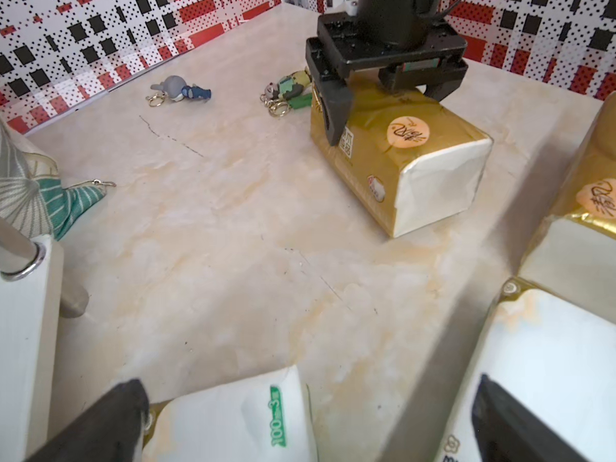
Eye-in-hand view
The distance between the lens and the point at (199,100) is 0.471 m.
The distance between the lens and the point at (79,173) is 0.406 m.
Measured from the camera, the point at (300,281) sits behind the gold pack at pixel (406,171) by 0.057 m.
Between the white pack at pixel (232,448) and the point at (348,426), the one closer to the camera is the white pack at pixel (232,448).
